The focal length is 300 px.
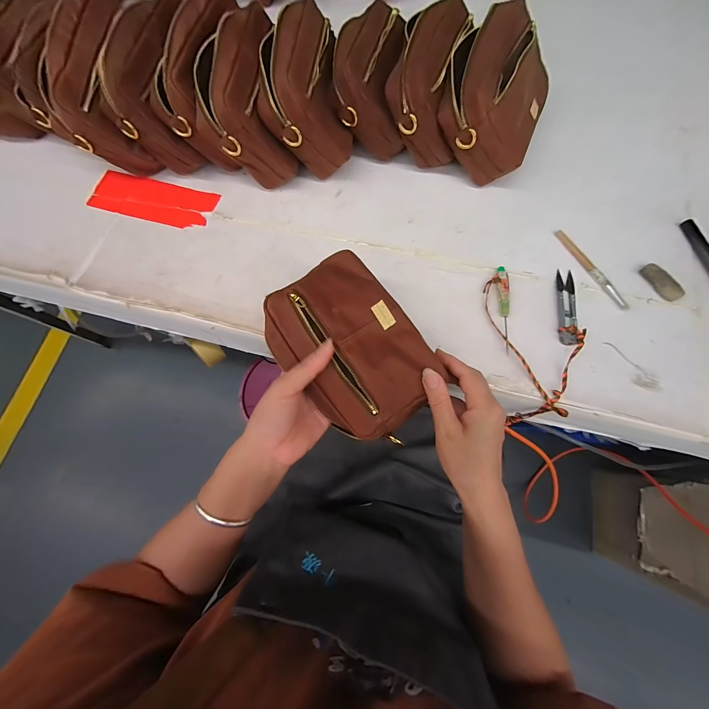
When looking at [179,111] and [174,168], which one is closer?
[179,111]

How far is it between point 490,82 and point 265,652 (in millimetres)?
577

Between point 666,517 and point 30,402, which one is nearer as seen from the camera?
point 666,517

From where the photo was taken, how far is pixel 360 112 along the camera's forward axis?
0.388m

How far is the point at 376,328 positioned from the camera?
303 millimetres

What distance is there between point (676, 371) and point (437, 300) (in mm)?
277

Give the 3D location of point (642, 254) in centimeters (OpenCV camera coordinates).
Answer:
(37.6, -13.0, 39.3)

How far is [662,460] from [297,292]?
0.839 metres

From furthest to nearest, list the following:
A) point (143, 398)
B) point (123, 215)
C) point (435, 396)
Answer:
point (143, 398) > point (123, 215) > point (435, 396)

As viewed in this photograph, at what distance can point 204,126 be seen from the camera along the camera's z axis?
36.3cm

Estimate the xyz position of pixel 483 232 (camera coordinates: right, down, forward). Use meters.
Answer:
(0.176, -0.165, 0.408)

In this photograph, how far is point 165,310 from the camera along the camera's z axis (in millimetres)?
384

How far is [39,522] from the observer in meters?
1.228

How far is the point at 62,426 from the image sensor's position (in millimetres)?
1273

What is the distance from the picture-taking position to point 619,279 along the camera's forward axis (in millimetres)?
391

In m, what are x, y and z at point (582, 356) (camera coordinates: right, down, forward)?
(0.276, 0.003, 0.363)

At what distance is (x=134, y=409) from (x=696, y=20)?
2162mm

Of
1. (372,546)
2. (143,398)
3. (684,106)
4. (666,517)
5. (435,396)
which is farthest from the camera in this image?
(143,398)

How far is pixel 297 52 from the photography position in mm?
350

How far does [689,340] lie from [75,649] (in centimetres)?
64.0

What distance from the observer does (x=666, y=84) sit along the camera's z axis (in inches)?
23.98

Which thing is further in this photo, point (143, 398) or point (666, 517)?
point (143, 398)

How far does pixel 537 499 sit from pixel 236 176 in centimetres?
118.5
